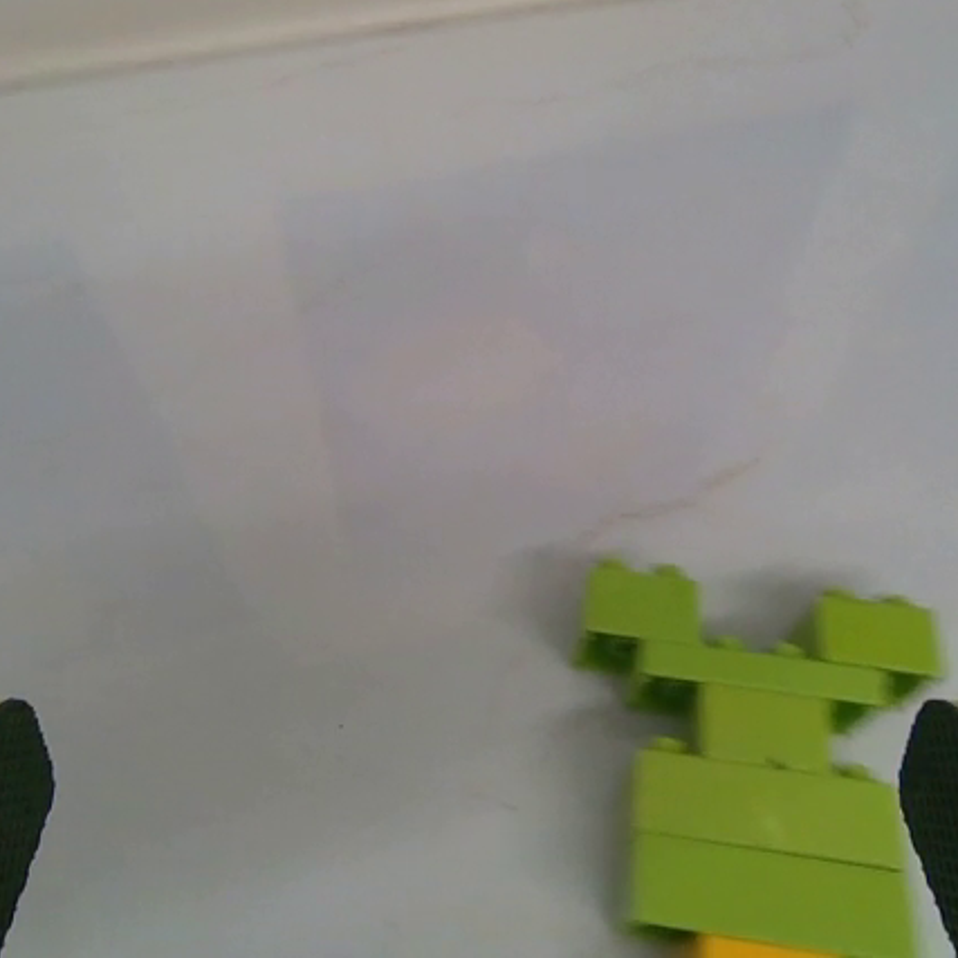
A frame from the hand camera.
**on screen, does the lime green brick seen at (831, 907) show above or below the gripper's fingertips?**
In the picture, the lime green brick seen at (831, 907) is below the gripper's fingertips.

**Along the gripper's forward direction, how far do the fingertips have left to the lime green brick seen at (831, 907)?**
0.062 m.

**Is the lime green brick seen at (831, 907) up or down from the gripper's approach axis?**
Go down.

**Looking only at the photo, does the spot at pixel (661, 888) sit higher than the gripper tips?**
No.

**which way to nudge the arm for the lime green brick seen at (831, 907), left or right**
That's right.

